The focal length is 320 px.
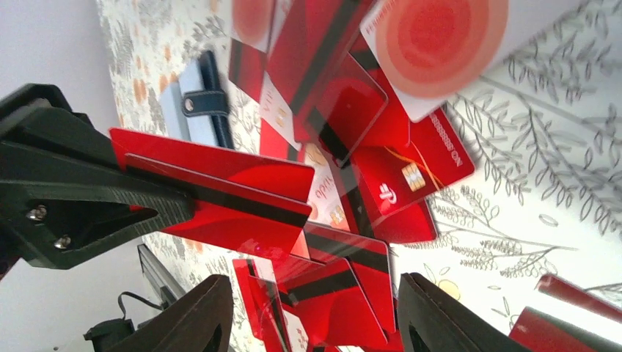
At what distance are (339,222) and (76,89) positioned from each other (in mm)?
707

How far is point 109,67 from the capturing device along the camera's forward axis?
639 millimetres

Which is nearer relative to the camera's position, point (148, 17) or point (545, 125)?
point (545, 125)

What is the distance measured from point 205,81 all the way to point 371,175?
0.641ft

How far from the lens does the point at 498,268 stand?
0.125m

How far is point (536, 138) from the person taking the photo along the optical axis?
10.6 cm

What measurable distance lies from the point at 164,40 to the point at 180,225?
297mm

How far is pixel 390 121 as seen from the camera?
147 mm

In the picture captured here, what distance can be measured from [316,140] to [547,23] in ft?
0.391

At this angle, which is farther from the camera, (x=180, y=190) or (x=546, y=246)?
(x=180, y=190)

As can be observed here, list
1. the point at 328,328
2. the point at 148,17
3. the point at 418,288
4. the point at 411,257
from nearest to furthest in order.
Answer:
the point at 418,288 → the point at 411,257 → the point at 328,328 → the point at 148,17

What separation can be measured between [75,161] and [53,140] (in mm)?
17

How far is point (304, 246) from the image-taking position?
8.70 inches

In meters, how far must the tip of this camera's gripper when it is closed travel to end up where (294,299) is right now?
0.165

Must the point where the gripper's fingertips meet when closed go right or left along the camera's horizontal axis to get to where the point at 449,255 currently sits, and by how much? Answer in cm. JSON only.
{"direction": "right", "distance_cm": 5.9}

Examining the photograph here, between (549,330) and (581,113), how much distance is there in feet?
0.257

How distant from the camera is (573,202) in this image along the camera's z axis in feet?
0.334

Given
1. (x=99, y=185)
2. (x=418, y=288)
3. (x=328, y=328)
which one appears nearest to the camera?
(x=418, y=288)

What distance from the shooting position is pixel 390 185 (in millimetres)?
154

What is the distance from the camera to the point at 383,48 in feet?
0.466

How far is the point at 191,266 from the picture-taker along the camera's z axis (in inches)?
18.25

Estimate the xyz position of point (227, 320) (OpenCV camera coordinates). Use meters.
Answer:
(-0.025, 0.041, 0.091)

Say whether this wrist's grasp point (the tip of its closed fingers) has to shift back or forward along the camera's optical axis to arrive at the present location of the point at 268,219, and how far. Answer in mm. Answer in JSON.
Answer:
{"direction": "forward", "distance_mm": 54}

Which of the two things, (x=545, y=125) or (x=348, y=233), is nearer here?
(x=545, y=125)

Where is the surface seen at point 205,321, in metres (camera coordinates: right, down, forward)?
(-0.026, 0.034, 0.075)

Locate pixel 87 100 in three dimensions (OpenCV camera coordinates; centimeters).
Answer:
(-47.3, -16.6, 65.6)

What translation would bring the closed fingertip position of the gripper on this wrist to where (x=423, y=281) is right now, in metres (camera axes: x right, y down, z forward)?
(0.027, -0.007, -0.013)
